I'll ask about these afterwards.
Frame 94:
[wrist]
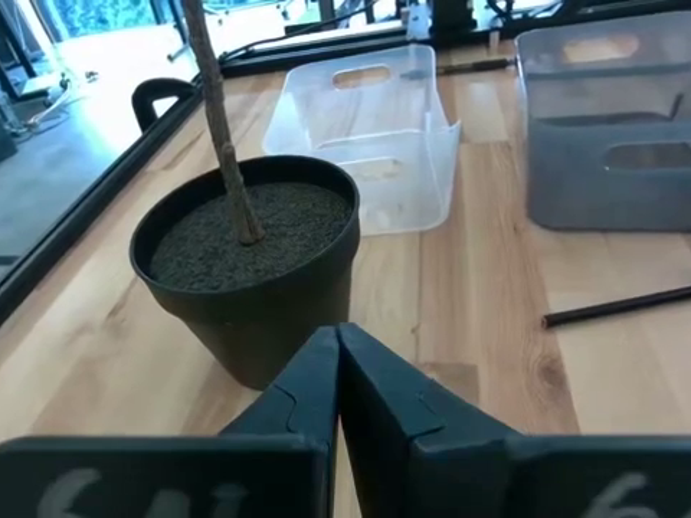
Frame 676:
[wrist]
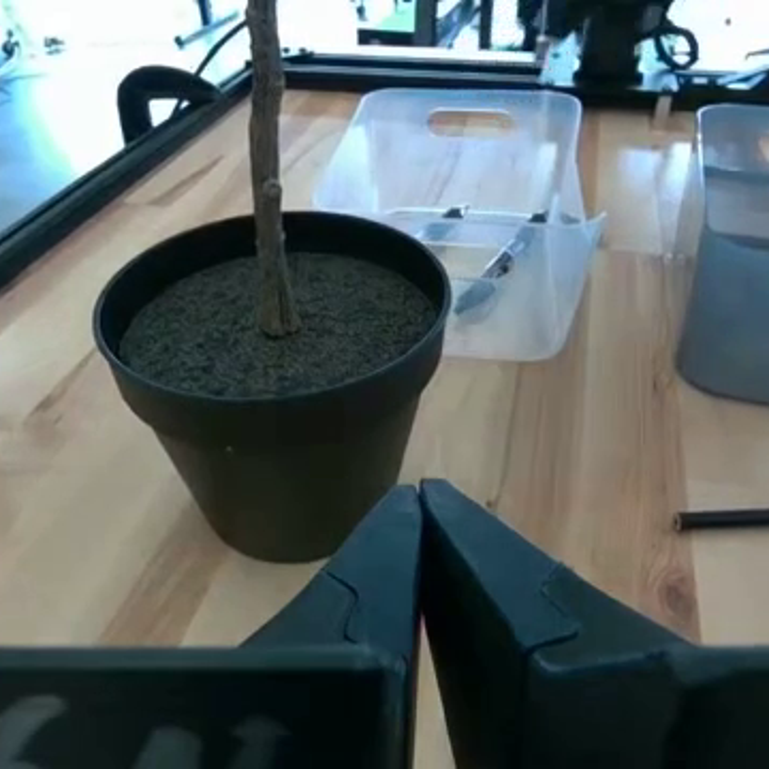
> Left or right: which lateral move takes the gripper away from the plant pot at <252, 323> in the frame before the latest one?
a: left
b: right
b
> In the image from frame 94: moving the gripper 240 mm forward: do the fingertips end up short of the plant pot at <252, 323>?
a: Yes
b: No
b
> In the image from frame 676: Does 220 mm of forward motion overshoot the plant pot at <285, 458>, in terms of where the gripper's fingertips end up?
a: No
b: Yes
b
